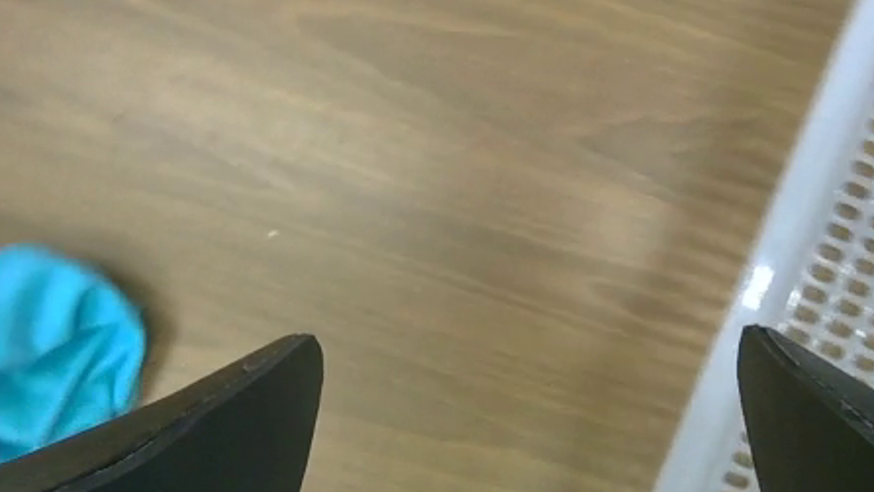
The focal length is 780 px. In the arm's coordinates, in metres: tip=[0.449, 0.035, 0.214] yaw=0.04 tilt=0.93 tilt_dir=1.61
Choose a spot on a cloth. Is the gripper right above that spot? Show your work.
Cloth: at (34, 345)
Where the gripper would land: (547, 316)
Error right in the picture ~ -0.198 m
Error up in the picture ~ -0.007 m
Picture right, in the arm's axes = (cos(yaw), sin(yaw)) = (cos(0.04), sin(0.04)) = (0.999, 0.040)
Picture up, in the arm's axes = (-sin(yaw), cos(yaw)) = (-0.040, 0.999)
Move = error right * picture right + error up * picture up = -0.198 * (0.999, 0.040) + (-0.007) * (-0.040, 0.999) = (-0.198, -0.015) m
Goal = tip + move = (0.449, 0.035) + (-0.198, -0.015) = (0.251, 0.020) m
Distance to move = sqrt((-0.198)**2 + (-0.015)**2) = 0.199 m
Lined up (within 0.02 m)? 0.199 >= 0.02, so no
